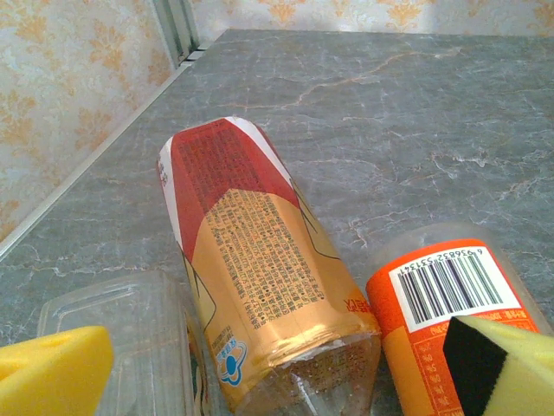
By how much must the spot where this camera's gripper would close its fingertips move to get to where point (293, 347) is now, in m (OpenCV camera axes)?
(0.005, 0.009, 0.014)

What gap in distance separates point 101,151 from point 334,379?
27.7 cm

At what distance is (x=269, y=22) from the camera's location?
1.425ft

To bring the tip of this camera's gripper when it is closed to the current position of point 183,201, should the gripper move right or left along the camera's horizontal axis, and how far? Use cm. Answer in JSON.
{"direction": "left", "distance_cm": 4.3}

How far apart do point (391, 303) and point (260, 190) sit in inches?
2.81

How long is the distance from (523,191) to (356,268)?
0.412 ft

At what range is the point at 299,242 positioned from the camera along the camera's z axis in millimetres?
134

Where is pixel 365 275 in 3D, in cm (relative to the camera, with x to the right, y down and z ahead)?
(5.2, 3.7, 19.1)

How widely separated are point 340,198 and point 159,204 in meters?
0.129

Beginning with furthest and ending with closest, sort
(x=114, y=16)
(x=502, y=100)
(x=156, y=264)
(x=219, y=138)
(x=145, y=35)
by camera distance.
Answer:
1. (x=145, y=35)
2. (x=114, y=16)
3. (x=502, y=100)
4. (x=156, y=264)
5. (x=219, y=138)

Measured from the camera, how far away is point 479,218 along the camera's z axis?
209 mm

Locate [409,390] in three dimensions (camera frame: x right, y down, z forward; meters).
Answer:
(0.047, 0.062, 0.115)

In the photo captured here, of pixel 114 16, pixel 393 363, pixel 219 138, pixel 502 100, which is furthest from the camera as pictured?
pixel 114 16

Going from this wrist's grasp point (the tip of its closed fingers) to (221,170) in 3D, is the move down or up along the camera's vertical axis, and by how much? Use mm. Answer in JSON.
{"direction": "up", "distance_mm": 53}

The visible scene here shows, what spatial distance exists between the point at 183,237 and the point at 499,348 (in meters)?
0.121

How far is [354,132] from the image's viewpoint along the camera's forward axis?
278 mm

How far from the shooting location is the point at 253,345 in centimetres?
11.1

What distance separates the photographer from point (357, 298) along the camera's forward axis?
129 millimetres

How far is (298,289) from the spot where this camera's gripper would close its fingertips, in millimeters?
27

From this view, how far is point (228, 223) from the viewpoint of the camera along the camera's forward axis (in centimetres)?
14.2

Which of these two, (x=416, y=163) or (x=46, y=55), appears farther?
(x=46, y=55)

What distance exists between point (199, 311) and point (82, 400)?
57 millimetres

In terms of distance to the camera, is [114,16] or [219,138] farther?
[114,16]

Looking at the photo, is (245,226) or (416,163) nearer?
(245,226)

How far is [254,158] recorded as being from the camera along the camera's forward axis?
168mm

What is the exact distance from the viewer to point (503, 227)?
0.663 ft

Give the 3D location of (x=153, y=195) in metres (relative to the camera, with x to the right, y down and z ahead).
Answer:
(-0.089, -0.010, 0.254)
